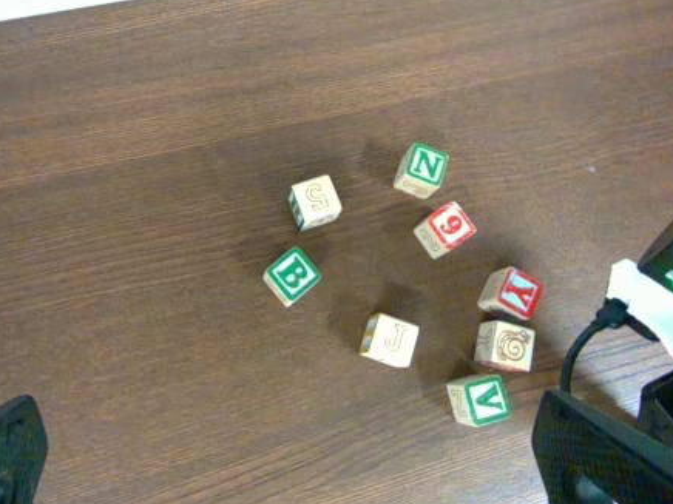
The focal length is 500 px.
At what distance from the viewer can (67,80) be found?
15.54 inches

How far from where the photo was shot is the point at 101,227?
372mm

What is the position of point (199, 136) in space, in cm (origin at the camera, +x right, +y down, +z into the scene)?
(-11.4, -9.6, 40.5)

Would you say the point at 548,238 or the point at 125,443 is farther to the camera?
the point at 548,238

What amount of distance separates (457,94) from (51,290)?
37.9cm

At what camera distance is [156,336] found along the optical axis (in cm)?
36.2

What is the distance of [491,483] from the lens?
38.3 cm

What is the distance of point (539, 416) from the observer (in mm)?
98

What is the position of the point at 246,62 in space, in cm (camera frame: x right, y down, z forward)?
(-7.9, -16.6, 43.0)

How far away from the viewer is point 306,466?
36.0 cm

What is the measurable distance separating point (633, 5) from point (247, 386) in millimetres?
534

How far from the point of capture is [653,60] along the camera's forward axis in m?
0.515

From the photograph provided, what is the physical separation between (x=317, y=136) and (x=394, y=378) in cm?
20.8

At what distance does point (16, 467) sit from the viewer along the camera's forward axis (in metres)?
0.081

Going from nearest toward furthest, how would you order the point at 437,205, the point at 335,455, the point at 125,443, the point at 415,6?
the point at 125,443 → the point at 335,455 → the point at 437,205 → the point at 415,6

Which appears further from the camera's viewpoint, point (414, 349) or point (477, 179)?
point (477, 179)

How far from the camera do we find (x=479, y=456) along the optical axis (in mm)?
386

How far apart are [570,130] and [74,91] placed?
43.8cm

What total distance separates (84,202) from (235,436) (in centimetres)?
21.2

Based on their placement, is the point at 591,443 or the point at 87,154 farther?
the point at 87,154

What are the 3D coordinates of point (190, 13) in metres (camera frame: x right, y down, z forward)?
(-0.130, -0.213, 0.431)

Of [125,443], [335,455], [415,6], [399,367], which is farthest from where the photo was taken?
[415,6]

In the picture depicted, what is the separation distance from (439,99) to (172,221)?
25.9cm
